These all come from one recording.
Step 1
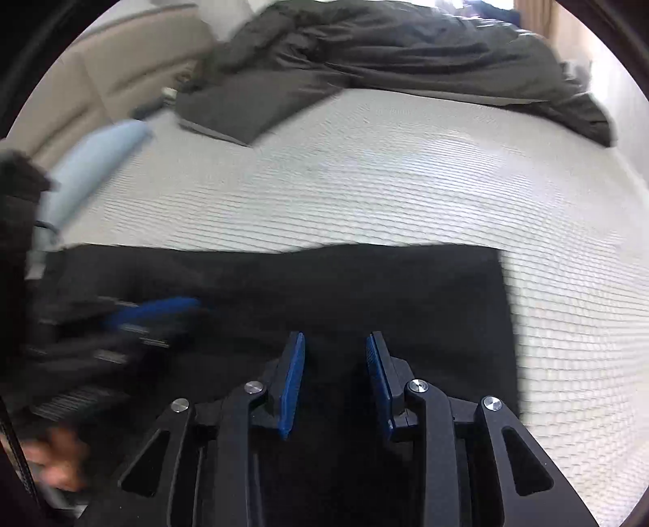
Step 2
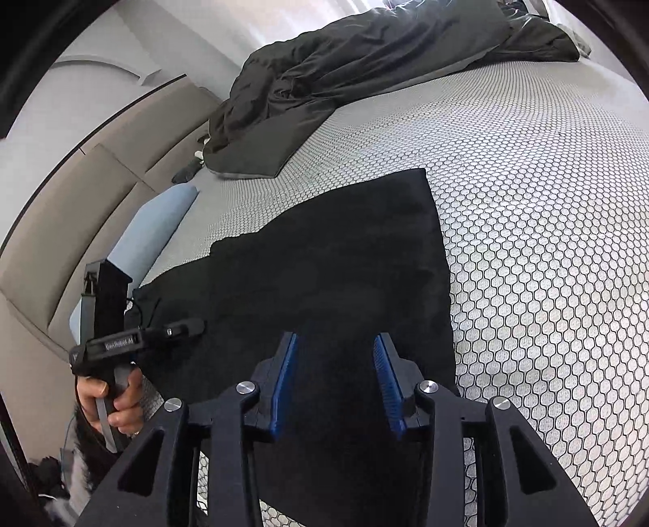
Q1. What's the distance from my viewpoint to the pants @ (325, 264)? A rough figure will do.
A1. 24 cm

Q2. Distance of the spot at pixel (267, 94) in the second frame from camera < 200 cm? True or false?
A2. true

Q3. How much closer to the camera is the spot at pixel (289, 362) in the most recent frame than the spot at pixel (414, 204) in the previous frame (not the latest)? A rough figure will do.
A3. 12 cm

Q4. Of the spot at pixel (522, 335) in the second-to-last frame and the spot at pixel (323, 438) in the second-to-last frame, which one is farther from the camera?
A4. the spot at pixel (522, 335) in the second-to-last frame

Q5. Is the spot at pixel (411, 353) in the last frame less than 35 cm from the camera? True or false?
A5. true

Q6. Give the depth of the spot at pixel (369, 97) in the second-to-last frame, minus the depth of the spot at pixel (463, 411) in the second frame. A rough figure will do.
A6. 40 cm

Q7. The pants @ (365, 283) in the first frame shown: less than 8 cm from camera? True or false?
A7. false

